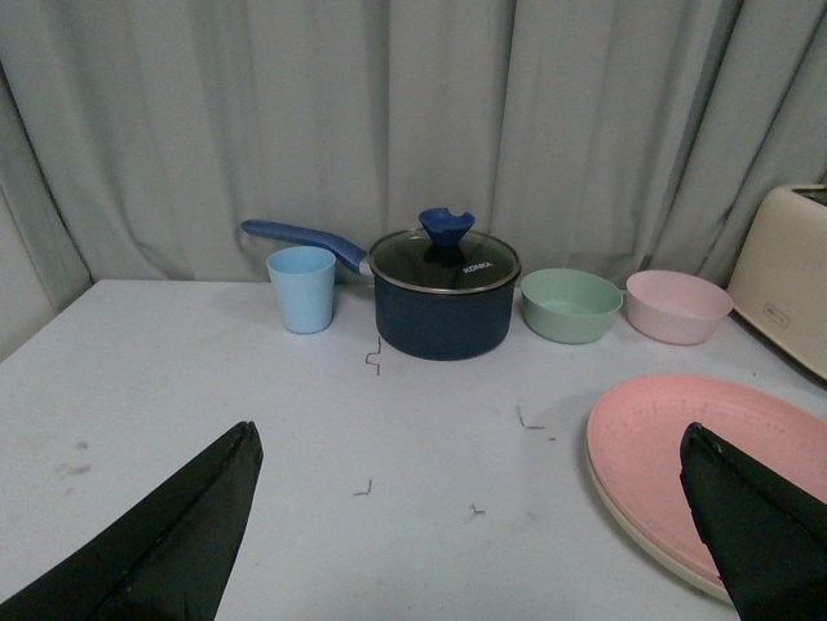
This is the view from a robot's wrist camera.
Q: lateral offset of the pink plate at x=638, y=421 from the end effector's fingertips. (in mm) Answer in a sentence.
It's 196 mm right.

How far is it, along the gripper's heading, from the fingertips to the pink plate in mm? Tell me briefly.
Around 278 mm forward.

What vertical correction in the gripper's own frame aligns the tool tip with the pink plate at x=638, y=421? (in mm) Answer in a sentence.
The gripper should go 243 mm down.

